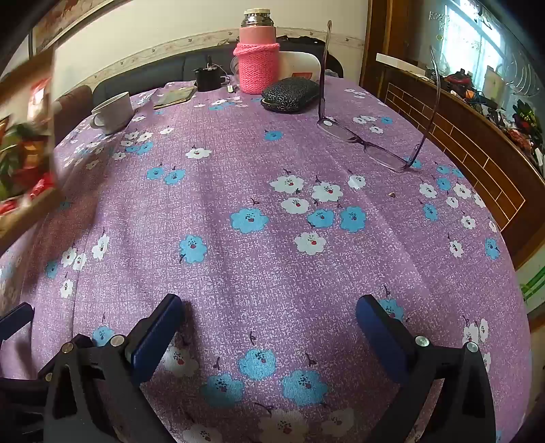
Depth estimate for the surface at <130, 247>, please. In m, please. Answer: 0.136 m from the camera.
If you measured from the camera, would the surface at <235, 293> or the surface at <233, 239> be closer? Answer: The surface at <235, 293>, I think.
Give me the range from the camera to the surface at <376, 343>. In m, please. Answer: Somewhere near 0.078 m.
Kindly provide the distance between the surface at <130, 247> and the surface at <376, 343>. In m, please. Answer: Somewhere around 0.172 m.
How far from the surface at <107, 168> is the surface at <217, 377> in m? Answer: Best guess: 0.268 m.
